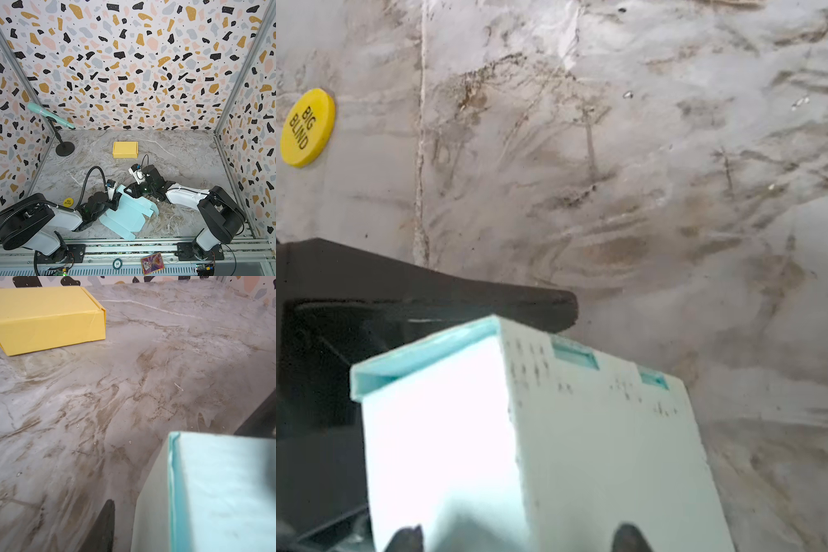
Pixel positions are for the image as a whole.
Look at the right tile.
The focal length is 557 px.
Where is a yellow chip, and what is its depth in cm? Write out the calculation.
Pixel: (307, 129)
Opposite edges: (289, 165), (326, 92)
Apparent span = sqrt((326 - 289)^2 + (165 - 92)^2) = 82 px
Actual span ≈ 4.9 cm
Depth = focal length * actual span / apparent span = 557 * 4.9 / 82 = 33.3 cm
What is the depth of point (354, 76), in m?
0.35
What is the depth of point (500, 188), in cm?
24.9
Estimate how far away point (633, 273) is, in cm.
20.0
